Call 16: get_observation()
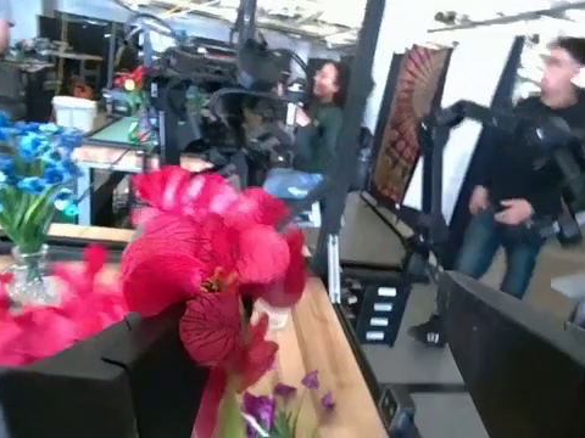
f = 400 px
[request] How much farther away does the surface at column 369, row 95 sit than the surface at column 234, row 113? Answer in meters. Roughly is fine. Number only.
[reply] 0.26
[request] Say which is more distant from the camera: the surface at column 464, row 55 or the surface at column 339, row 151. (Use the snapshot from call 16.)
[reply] surface at column 464, row 55
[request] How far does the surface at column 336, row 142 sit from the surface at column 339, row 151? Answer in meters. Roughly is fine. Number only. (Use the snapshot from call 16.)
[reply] 0.02
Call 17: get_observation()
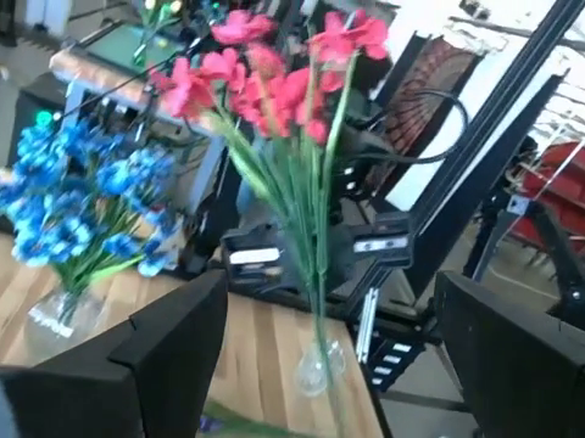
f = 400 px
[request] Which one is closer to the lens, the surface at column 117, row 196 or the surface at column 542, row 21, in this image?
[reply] surface at column 117, row 196
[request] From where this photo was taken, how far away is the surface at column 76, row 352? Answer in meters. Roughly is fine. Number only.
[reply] 0.06
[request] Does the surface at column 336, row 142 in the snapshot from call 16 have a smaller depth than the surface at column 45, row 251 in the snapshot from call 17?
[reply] no
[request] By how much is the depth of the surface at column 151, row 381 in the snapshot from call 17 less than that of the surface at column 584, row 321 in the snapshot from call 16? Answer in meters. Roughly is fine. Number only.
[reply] 1.51
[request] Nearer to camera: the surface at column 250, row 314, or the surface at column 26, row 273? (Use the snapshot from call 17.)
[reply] surface at column 26, row 273
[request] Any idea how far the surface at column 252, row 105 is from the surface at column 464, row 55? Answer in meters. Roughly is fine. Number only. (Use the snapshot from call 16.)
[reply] 2.89
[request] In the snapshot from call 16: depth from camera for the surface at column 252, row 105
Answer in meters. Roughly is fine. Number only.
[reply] 0.55
